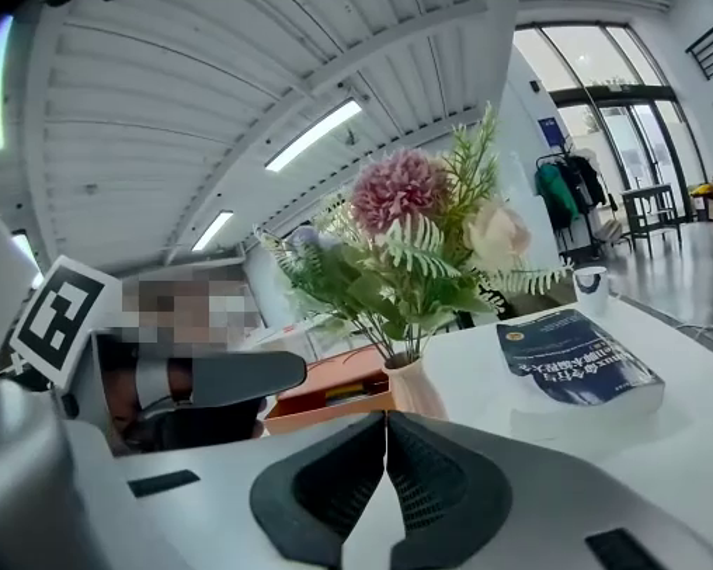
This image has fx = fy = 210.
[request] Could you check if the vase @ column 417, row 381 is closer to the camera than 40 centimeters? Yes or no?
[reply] Yes
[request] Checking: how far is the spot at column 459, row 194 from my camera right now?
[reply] 10.2 centimeters
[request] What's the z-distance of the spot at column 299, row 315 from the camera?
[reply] 23.1 centimeters
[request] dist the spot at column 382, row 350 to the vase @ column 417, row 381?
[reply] 4.8 centimeters
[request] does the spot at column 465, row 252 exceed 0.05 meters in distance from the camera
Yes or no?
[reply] Yes
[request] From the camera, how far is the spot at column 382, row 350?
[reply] 21.0 centimeters
